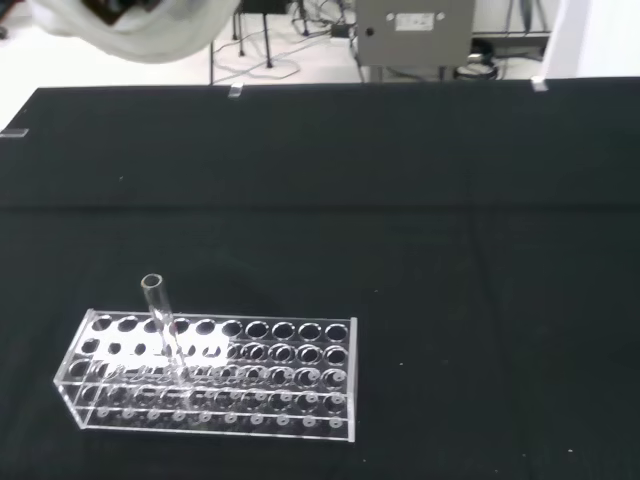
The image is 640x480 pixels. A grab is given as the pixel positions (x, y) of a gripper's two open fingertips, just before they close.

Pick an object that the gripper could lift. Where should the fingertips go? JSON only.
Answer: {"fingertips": [[134, 300], [189, 304]]}

